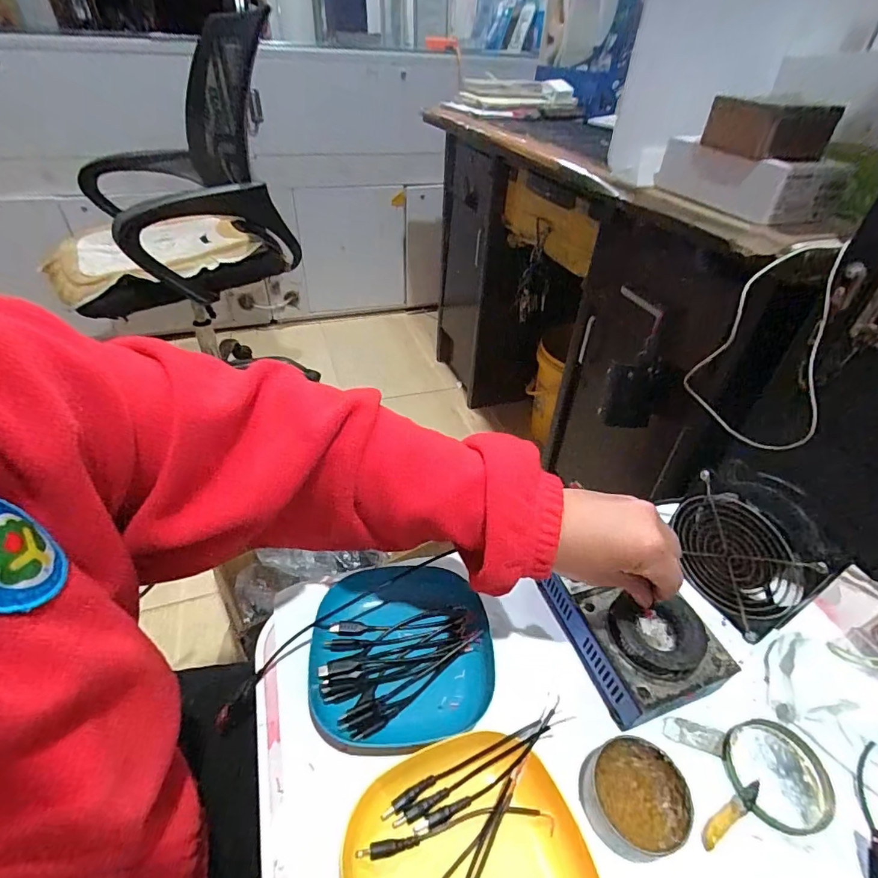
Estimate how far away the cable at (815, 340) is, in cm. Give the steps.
Edges: (807, 243), (770, 452)
Physical size ≈ 23.8 cm
Size in pixels = sqrt((807 - 770)^2 + (452 - 243)^2) = 212 px
Focal length ≈ 470 px
Distance from the camera = focal length * physical size / size in pixels = 470 * 23.8 / 212 = 52.8 cm
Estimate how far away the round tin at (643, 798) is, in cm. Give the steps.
Edges: (634, 736), (634, 862)
Physical size ≈ 8.6 cm
Size in pixels = 862 - 736 = 126 px
Distance from the camera = focal length * physical size / size in pixels = 470 * 8.6 / 126 = 32.1 cm
